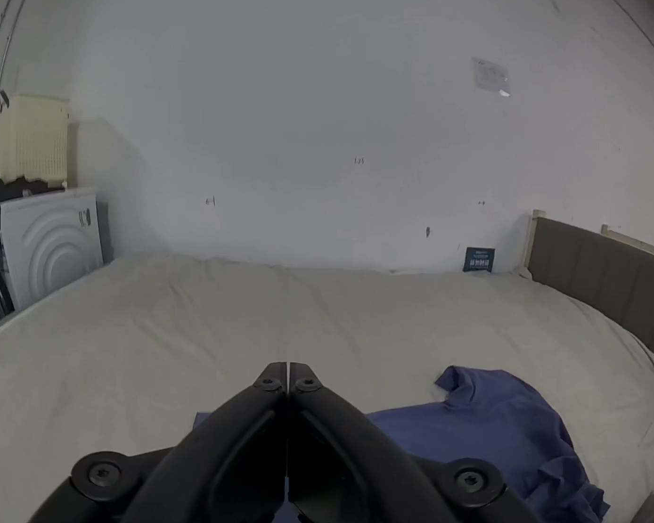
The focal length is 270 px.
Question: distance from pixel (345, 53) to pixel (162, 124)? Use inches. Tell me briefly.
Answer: 35.0 inches or so.

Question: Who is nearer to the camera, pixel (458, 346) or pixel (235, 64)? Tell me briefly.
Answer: Pretty sure it's pixel (458, 346).

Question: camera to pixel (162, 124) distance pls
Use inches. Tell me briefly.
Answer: I'd estimate 38.1 inches.

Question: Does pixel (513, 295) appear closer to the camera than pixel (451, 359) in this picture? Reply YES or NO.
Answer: NO

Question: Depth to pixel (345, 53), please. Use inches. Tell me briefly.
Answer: I'd say 36.2 inches.

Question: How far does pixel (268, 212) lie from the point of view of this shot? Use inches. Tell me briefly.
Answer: It's 43.9 inches away.

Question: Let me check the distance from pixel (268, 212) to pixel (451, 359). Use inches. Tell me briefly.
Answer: Around 34.9 inches, point to point.

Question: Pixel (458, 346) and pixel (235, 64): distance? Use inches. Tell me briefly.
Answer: Best guess: 51.9 inches.

